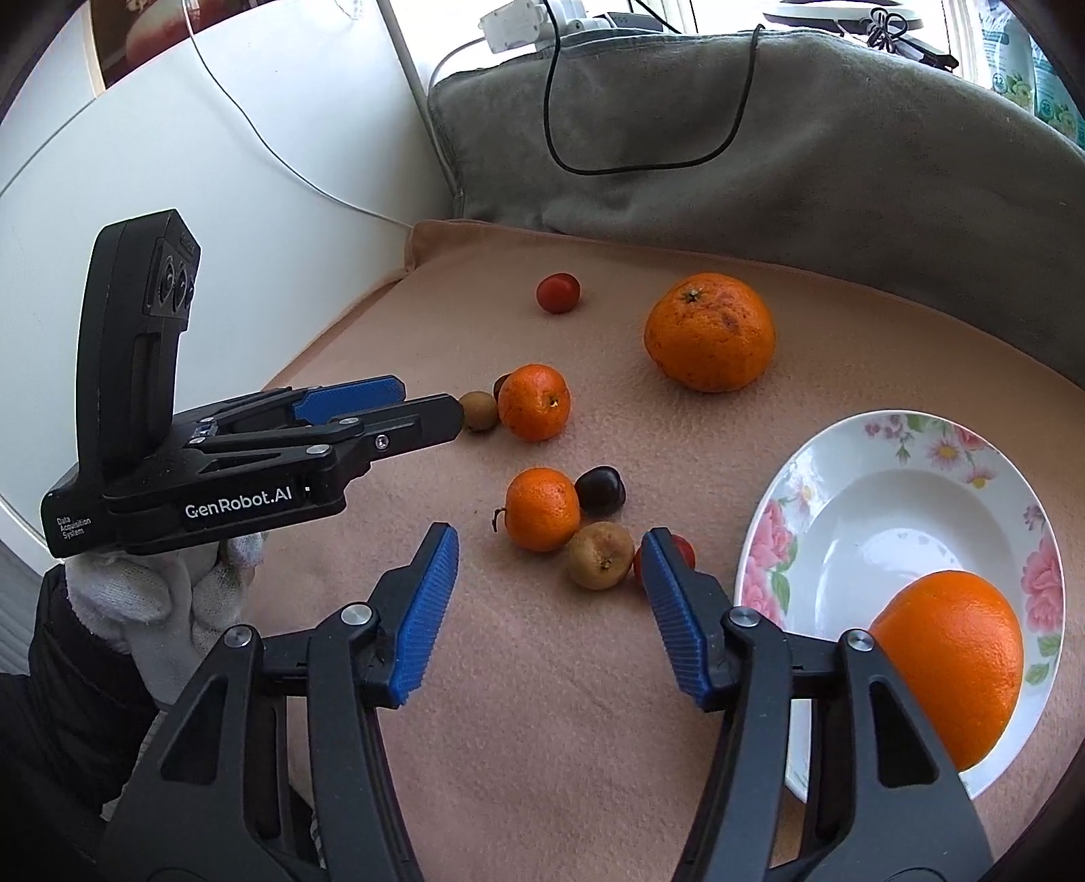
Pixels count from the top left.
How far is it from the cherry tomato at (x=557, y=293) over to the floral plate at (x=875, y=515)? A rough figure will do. 25 cm
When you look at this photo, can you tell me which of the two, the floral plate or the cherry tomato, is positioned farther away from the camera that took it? the cherry tomato
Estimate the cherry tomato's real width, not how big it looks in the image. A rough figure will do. 3 cm
